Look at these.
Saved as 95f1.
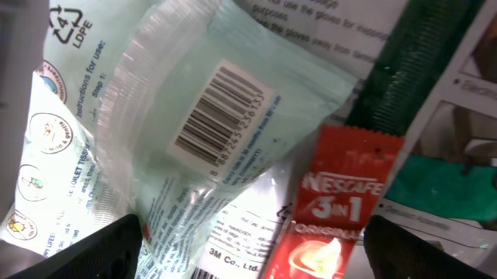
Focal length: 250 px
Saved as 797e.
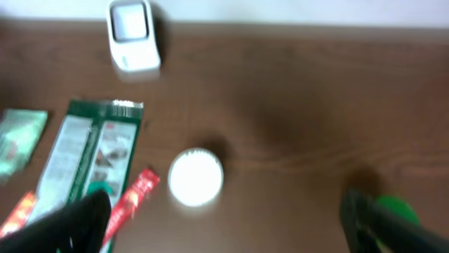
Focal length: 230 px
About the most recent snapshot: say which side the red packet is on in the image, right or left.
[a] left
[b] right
a
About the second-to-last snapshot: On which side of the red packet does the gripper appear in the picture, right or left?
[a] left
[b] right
a
